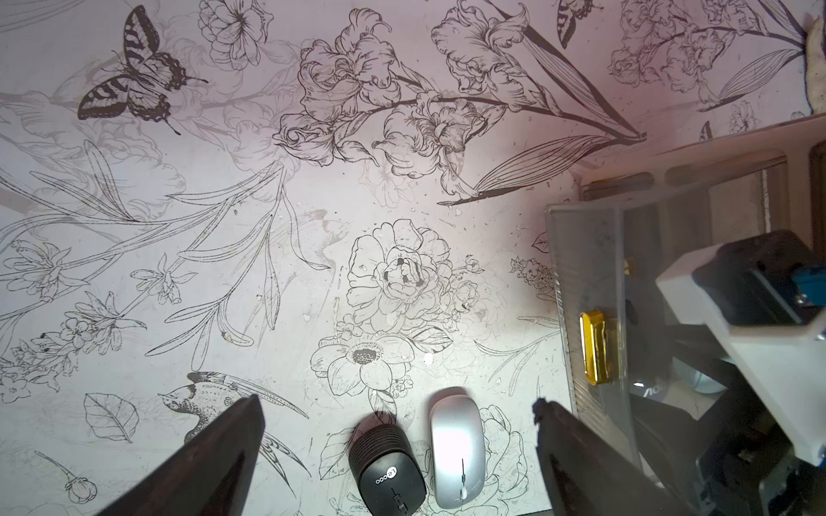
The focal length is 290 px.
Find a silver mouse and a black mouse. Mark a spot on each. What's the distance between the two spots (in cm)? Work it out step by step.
Silver mouse: pixel (457, 437), depth: about 28.5 cm
Black mouse: pixel (385, 470), depth: about 26.1 cm
Offset in the image plane: about 7.1 cm
Depth offset = 28.5 - 26.1 = 2.4 cm
Total distance = sqrt(offset in the image plane^2 + depth offset^2) = sqrt(7.1^2 + 2.4^2) = 7.5 cm
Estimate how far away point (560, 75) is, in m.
0.312
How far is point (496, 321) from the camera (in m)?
0.314
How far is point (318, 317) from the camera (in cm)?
26.8
